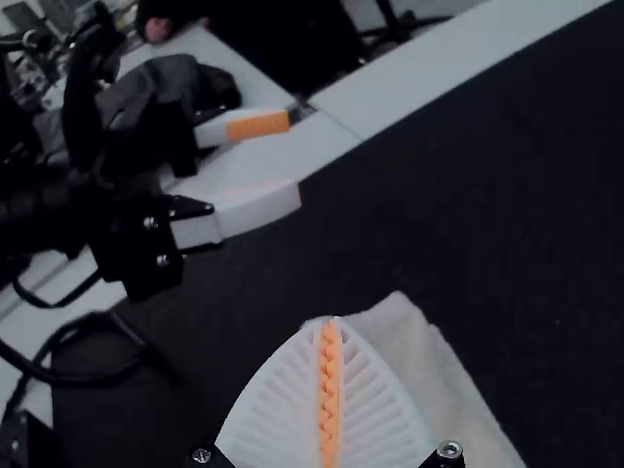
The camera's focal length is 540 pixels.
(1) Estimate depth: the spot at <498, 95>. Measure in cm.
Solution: 52.7 centimeters
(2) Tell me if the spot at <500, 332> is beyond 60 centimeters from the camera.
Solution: no
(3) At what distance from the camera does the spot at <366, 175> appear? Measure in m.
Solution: 0.527 meters
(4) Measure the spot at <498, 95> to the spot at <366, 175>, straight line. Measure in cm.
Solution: 17.1 centimeters
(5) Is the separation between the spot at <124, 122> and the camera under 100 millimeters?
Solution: no
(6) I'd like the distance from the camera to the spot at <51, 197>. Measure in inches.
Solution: 9.7 inches
